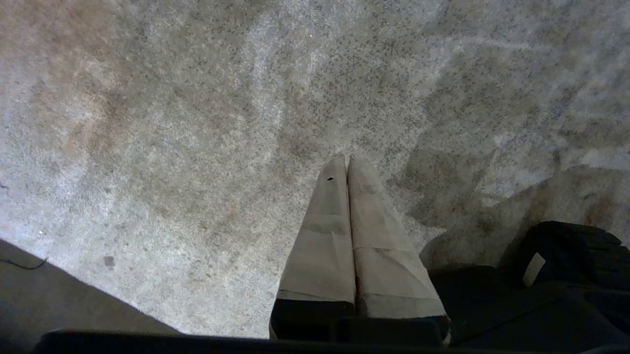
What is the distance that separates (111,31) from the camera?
383 millimetres

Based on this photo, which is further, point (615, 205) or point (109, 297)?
point (109, 297)

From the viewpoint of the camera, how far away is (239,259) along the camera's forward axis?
1.672 feet

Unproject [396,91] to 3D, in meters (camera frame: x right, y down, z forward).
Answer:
(0.101, -0.111, 0.395)

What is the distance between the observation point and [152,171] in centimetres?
45.6

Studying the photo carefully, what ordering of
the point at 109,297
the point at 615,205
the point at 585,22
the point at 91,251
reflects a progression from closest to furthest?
the point at 585,22 → the point at 615,205 → the point at 91,251 → the point at 109,297

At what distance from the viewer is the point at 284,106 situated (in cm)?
41.0

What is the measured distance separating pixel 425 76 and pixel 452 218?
207 millimetres

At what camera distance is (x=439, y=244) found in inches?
18.97

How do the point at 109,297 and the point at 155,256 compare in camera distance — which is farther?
the point at 109,297

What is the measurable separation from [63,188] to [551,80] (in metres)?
0.68

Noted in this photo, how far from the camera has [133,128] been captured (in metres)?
0.43

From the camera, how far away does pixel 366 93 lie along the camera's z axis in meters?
0.40

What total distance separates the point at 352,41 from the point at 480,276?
1.223 ft

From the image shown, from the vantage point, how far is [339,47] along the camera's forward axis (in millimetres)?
378

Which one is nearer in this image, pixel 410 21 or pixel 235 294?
pixel 410 21

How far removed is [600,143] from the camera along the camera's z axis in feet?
1.34

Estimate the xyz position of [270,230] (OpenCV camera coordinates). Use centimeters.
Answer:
(-6.7, 7.5, 48.5)

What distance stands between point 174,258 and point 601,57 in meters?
0.64

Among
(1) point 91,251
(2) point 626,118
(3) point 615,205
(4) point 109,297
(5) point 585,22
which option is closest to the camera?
(5) point 585,22

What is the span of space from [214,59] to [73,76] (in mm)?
189

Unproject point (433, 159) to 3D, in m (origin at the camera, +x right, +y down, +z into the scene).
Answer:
(0.160, -0.029, 0.428)

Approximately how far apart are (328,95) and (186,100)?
184mm
